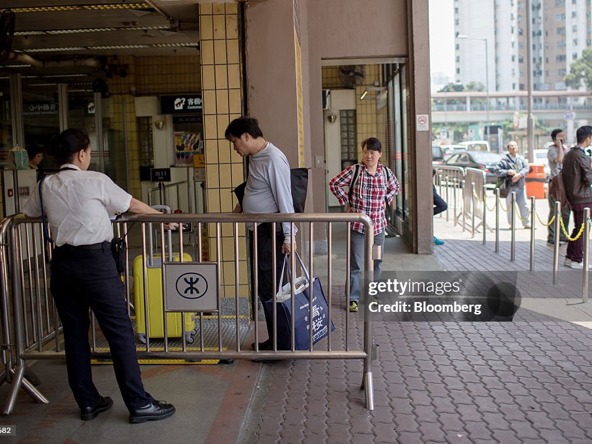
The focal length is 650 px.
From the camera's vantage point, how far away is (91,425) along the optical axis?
162 inches

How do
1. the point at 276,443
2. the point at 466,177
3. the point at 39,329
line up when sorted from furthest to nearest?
the point at 466,177 > the point at 39,329 > the point at 276,443

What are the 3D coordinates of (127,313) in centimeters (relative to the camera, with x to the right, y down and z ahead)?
(-108, 59, 421)

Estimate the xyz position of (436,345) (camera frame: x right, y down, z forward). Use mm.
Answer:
(1265, 1110, 5883)

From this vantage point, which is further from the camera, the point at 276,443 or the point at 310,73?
the point at 310,73

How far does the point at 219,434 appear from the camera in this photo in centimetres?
395

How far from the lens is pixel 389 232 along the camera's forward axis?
13.5 meters

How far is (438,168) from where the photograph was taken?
17.7 meters

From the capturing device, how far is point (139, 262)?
5.59 m

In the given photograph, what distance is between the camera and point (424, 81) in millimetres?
10109

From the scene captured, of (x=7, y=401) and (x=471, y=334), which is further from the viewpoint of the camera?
(x=471, y=334)

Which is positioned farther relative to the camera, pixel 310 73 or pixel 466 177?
pixel 466 177

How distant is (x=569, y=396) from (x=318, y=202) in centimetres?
715

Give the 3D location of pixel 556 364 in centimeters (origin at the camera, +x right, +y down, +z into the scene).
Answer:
(210, 115, 527)

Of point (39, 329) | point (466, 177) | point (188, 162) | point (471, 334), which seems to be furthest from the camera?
point (188, 162)

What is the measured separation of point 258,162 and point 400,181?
8008 millimetres

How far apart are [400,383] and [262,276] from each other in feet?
4.51

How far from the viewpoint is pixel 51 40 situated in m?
13.3

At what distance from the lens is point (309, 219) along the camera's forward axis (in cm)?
461

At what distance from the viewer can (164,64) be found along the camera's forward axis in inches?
653

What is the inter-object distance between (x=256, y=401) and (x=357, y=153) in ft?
41.9

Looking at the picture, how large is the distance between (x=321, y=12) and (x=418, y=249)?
4091mm

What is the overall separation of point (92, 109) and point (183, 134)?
2.22 meters
